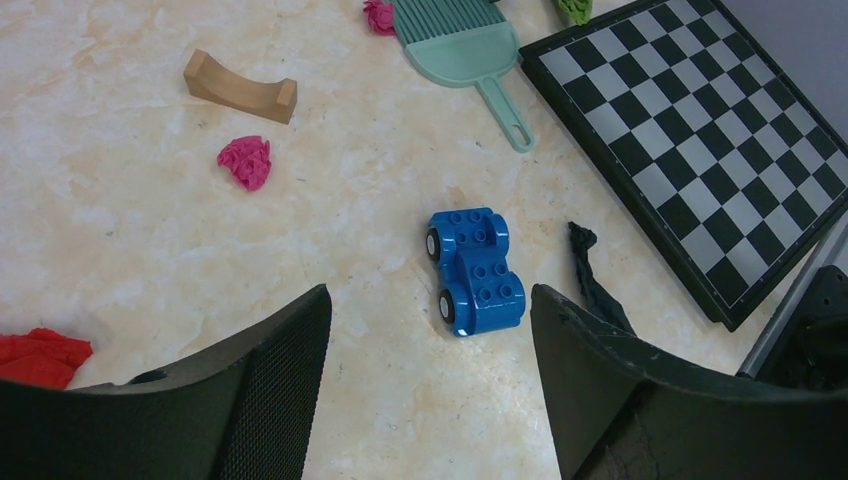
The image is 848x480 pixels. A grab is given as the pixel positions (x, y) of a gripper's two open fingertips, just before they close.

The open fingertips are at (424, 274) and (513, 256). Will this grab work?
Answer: Yes

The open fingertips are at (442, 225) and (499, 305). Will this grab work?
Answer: No

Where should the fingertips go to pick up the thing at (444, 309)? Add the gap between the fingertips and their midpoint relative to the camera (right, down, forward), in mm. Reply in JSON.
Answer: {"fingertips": [[422, 278], [515, 263]], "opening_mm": 77, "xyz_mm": [30, 24, 332]}

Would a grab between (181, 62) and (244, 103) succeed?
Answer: No

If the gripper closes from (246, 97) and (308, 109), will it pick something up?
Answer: No

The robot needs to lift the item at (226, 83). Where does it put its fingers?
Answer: [[182, 88], [300, 119]]

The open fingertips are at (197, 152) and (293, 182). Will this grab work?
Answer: Yes

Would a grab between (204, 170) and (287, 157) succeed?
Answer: Yes

